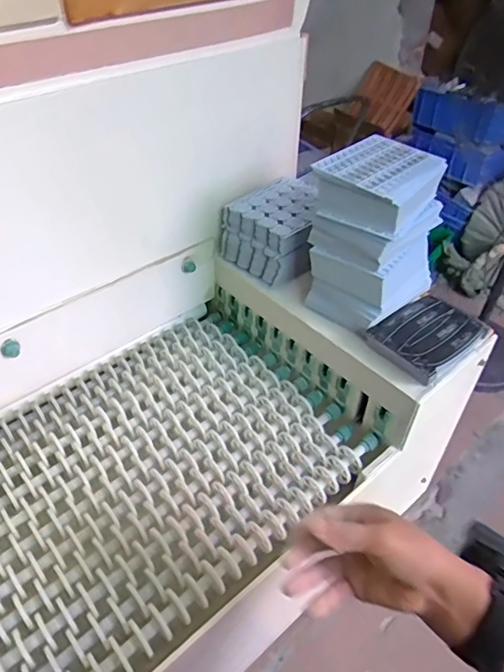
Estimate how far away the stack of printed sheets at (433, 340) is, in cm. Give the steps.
Opposite edges: (361, 337), (489, 330)
Physical size ≈ 17.3 cm
Size in pixels = √((489 − 361)² + (337 − 330)²) = 128 px
Focal length ≈ 520 px
Distance from the camera = focal length × physical size ÷ size in pixels = 520 × 17.3 ÷ 128 = 70.3 cm
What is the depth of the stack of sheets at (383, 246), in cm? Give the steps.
Opposite edges: (370, 135), (370, 328)
Physical size ≈ 26.6 cm
Size in pixels = 328 − 135 = 193 px
Distance from the camera = focal length × physical size ÷ size in pixels = 520 × 26.6 ÷ 193 = 71.7 cm
